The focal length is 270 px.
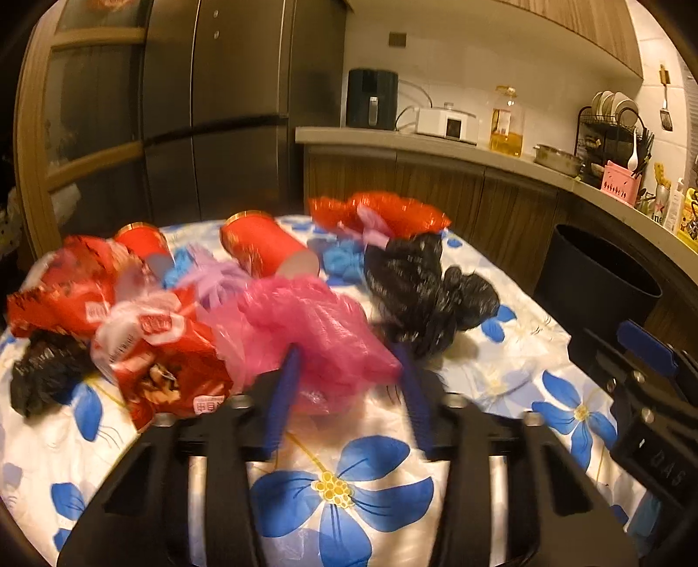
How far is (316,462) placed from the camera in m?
0.124

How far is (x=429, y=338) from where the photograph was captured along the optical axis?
16.6 cm

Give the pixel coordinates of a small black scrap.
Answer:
(39, 375)

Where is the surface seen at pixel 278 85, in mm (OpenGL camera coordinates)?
(-201, 587, -613)

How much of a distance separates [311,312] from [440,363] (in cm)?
12.0

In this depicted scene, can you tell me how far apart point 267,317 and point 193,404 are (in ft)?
0.196

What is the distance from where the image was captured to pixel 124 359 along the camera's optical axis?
0.313 feet

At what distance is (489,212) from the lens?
79.5 cm

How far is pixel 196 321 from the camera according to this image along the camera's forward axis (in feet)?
0.376

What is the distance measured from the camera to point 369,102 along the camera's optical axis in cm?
92.1

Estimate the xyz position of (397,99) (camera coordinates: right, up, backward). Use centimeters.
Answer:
(22.7, 84.2, -99.4)

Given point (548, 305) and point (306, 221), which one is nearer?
point (548, 305)

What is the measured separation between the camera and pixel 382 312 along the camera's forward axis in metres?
0.178

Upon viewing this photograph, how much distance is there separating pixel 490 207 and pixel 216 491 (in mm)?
952

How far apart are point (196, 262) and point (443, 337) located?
8.63 inches

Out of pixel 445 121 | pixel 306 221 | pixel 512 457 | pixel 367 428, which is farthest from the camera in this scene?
pixel 445 121

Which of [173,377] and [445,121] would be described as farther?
[445,121]

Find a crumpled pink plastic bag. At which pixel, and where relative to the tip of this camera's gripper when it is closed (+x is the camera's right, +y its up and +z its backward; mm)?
(306, 322), offset (-18, 18, 12)

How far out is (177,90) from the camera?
0.647 meters
